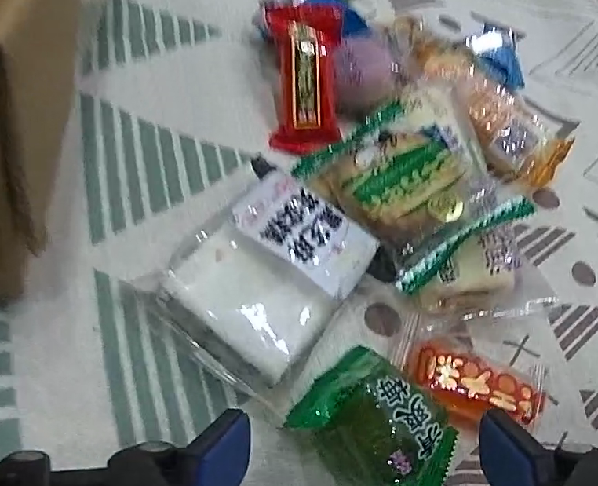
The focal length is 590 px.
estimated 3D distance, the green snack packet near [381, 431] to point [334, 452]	2.4 cm
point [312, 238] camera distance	19.2 cm
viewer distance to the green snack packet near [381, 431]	15.9 cm
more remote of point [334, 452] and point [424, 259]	point [424, 259]
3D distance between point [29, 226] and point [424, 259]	13.2 cm
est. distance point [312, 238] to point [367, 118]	9.5 cm
